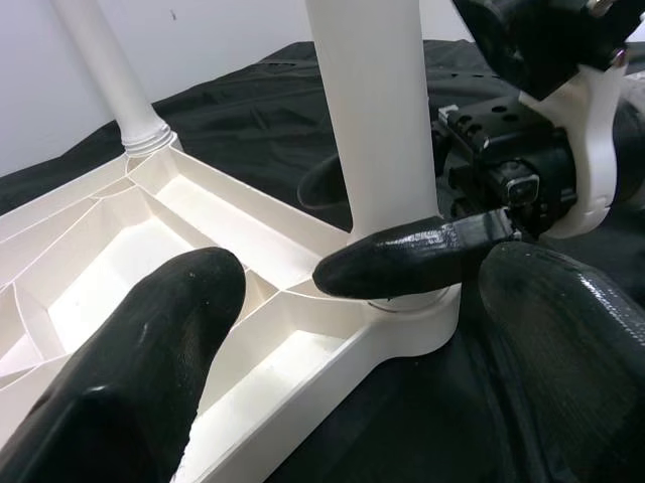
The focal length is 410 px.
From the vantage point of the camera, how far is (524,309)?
80 mm

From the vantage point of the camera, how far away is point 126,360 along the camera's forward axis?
0.058 meters

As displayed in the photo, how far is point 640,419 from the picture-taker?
5.7 cm

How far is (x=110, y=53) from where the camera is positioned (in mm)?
357

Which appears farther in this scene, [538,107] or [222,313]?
[538,107]

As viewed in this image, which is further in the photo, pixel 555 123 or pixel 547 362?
pixel 555 123

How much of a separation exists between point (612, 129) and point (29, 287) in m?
0.346

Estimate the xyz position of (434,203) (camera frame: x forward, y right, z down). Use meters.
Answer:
(0.170, 0.046, -0.015)

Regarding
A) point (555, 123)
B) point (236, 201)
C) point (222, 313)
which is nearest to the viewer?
point (222, 313)

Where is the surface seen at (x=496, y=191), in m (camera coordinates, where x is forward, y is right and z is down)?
(0.156, 0.066, -0.019)

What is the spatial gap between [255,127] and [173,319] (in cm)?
43.2

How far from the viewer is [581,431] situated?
0.217ft

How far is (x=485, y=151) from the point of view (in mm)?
154

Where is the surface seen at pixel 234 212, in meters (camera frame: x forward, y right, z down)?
(0.324, -0.073, -0.022)

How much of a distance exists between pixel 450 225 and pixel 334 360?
76 millimetres

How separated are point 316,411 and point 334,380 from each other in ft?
0.051

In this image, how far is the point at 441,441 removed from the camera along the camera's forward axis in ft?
0.565

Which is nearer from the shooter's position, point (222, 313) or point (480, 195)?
point (222, 313)

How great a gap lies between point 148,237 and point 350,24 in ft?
0.876

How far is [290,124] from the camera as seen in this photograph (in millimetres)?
458

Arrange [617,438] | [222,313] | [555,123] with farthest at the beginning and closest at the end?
[555,123]
[222,313]
[617,438]

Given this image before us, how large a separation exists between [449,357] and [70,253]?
0.281 metres

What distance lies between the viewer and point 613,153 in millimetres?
143
